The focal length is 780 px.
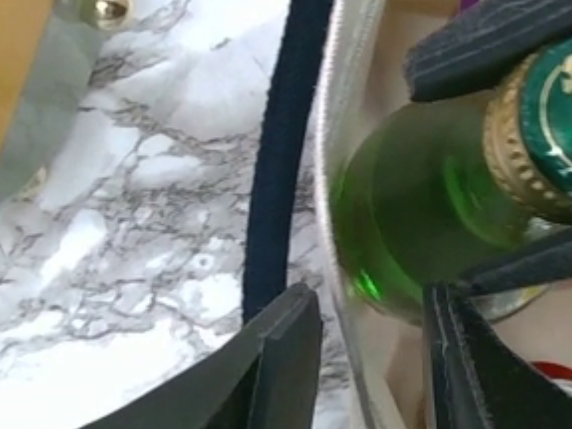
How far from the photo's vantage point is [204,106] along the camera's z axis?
0.41m

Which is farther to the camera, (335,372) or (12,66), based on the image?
(335,372)

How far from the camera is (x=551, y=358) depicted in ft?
1.26

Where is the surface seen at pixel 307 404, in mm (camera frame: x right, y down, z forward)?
(4, 31, 128)

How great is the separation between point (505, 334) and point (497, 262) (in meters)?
0.28

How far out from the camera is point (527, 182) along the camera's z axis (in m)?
0.11

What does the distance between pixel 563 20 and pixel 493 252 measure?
0.154 ft

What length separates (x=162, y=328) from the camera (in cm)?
39.2

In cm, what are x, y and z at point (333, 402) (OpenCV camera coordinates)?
(2.4, 9.2, 38.7)

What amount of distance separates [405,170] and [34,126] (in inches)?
8.77

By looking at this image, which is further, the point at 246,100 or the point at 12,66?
the point at 246,100

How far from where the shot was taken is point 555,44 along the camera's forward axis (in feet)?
0.35

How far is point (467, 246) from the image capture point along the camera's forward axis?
5.55 inches

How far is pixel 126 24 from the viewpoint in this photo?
41.5 centimetres

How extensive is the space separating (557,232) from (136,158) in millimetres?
307

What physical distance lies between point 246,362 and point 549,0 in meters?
0.07

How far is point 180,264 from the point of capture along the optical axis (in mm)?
397

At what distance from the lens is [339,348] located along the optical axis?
39.1cm

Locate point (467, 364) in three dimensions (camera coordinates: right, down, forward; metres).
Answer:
(0.023, 0.019, 0.097)

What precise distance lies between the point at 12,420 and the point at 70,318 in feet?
0.17
